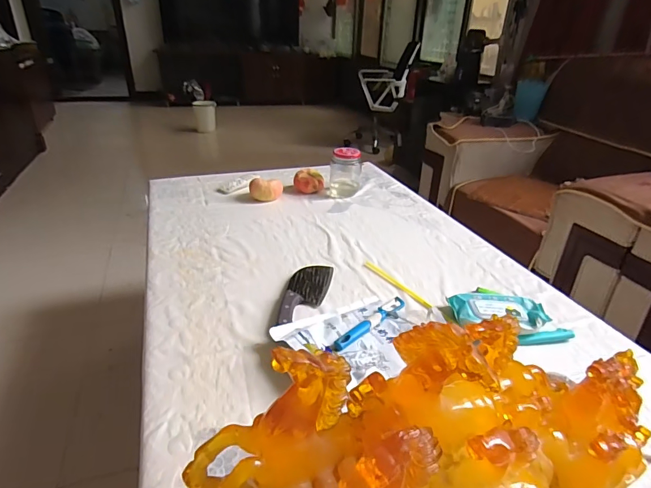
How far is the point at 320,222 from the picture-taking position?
1098 mm

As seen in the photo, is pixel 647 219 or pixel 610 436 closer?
pixel 610 436

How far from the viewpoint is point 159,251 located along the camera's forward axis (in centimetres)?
93.5

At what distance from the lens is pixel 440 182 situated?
1.914 metres

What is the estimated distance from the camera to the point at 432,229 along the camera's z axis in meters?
1.091

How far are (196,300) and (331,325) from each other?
0.870ft

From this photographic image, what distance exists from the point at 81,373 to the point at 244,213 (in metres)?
0.699

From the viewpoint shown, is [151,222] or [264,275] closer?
[264,275]

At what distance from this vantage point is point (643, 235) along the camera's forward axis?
1102mm

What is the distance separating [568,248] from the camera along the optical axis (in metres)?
1.319

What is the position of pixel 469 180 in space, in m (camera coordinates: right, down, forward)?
(0.637, -0.279, 1.825)

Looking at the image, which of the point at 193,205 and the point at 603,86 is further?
the point at 603,86

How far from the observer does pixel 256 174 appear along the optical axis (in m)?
1.343

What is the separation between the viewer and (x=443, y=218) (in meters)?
1.159

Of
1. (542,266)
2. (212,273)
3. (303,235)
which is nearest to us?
(212,273)

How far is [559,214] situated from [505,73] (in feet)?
5.071

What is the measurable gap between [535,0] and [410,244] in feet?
6.779

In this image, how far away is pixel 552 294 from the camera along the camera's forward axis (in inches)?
32.82

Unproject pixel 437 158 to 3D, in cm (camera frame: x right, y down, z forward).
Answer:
(51.6, -39.6, 190.5)

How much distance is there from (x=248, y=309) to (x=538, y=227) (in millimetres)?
1159

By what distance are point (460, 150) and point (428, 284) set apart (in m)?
1.144

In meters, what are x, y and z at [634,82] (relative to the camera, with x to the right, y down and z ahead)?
(1.224, -0.641, 1.636)

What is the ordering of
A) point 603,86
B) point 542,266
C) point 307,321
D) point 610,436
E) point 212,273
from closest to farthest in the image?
point 610,436 < point 307,321 < point 212,273 < point 542,266 < point 603,86
